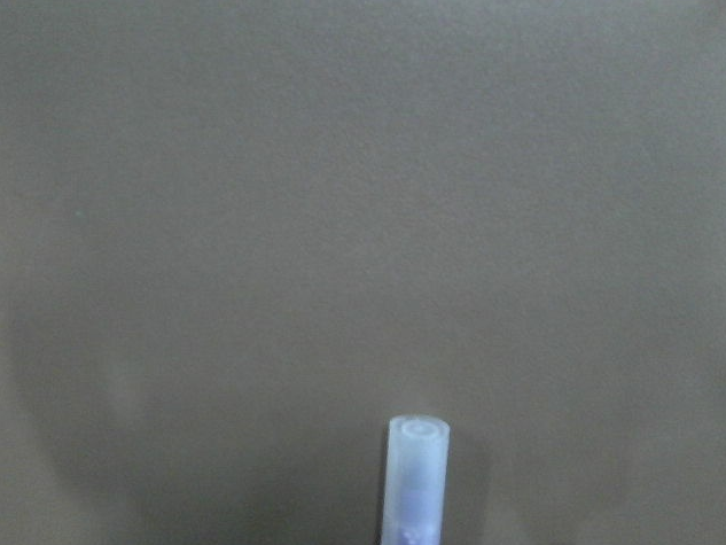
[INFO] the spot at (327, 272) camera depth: 0.138 metres
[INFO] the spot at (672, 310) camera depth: 0.140 metres
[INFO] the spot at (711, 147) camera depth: 0.134 metres
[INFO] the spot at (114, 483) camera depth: 0.146 metres
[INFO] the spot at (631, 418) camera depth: 0.143 metres
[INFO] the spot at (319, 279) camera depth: 0.139 metres
